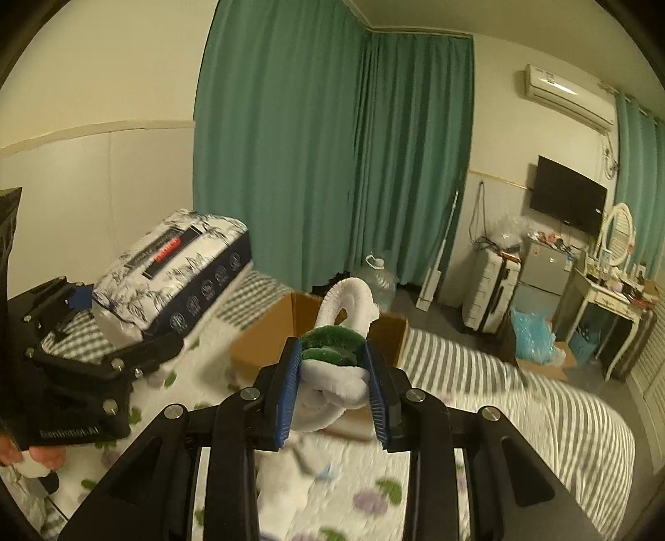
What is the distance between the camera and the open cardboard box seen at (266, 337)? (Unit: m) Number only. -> 0.400
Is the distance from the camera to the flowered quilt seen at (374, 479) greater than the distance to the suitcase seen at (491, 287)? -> No.
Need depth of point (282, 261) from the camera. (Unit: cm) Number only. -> 152.1
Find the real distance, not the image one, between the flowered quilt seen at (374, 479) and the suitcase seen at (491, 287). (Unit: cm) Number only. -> 159.8
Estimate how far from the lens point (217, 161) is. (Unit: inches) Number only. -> 35.3
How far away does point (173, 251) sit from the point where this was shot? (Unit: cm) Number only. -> 15.3
